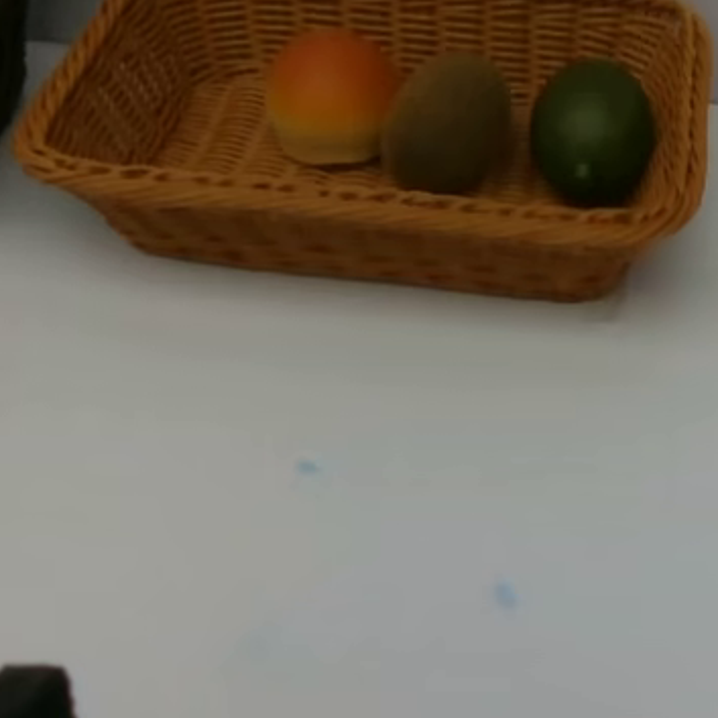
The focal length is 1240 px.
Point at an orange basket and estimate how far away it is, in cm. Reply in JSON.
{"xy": [369, 236], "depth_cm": 52.6}
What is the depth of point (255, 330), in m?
0.541
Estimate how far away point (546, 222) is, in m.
0.498
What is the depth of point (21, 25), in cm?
61.8
